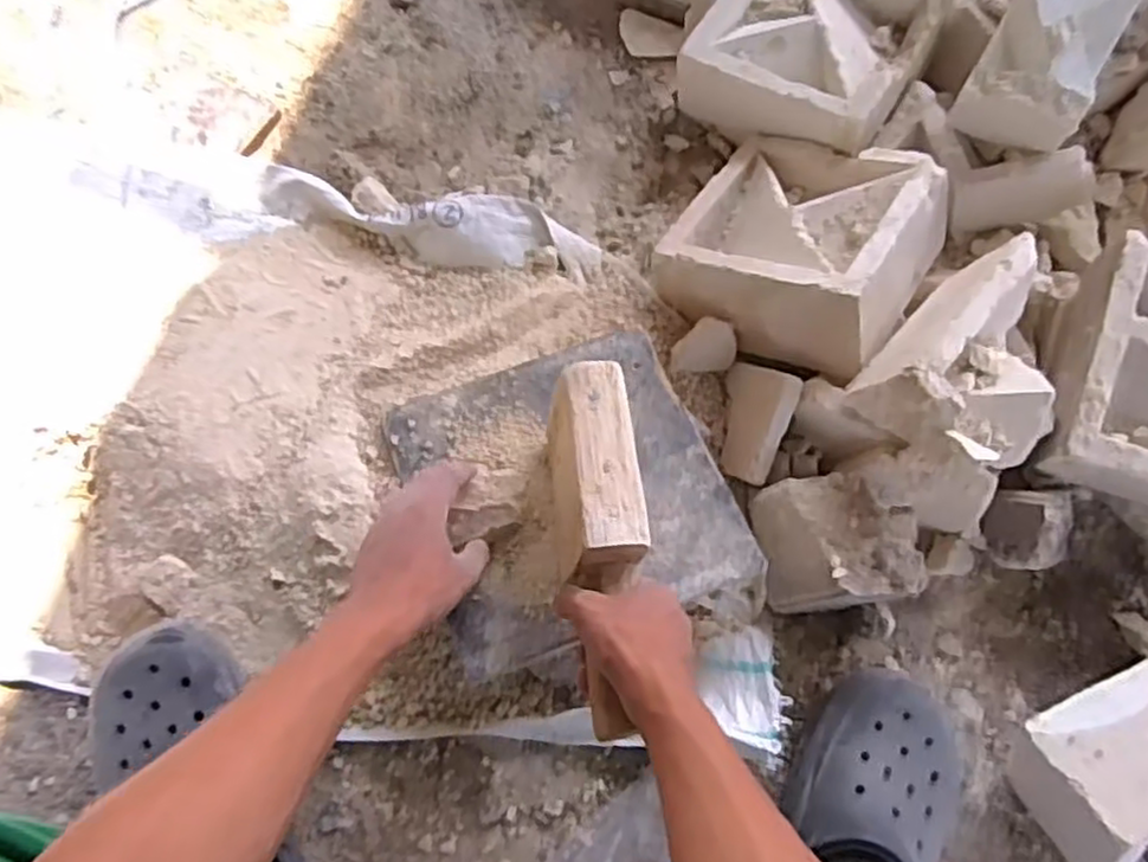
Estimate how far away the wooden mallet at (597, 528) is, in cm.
57.2
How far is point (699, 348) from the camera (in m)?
0.76
